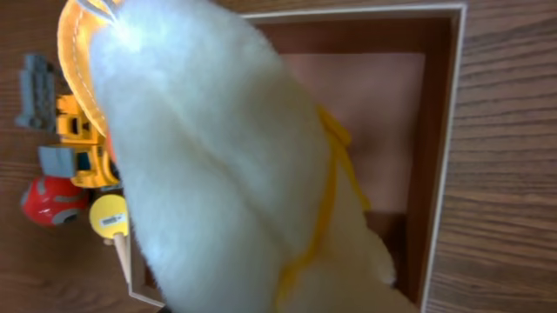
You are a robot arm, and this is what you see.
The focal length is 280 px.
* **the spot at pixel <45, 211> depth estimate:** 29.1cm
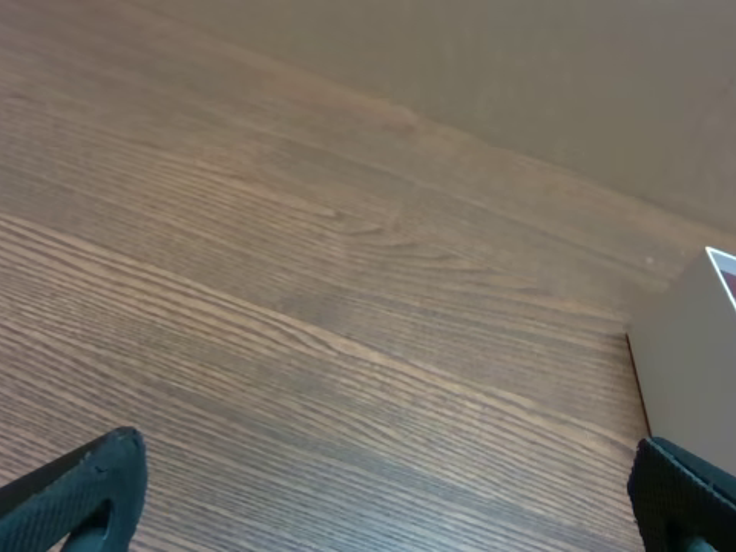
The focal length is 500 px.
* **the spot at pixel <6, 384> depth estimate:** 23.6cm
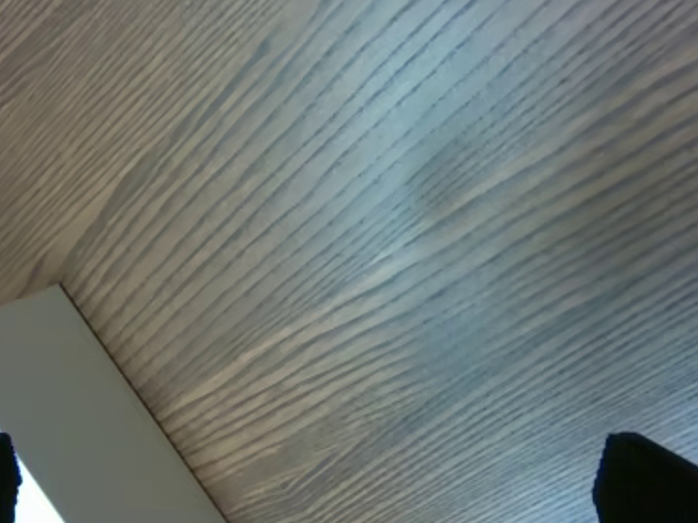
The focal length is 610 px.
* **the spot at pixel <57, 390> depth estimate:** 31.4cm
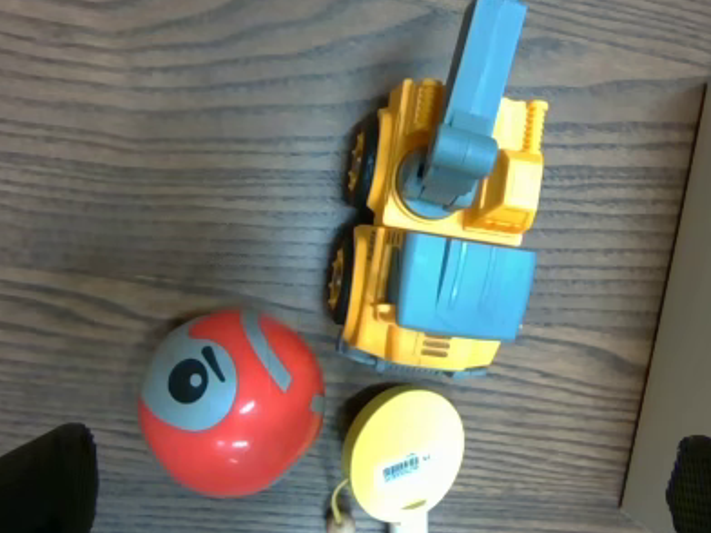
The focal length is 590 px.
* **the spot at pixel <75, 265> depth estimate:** 21.7cm
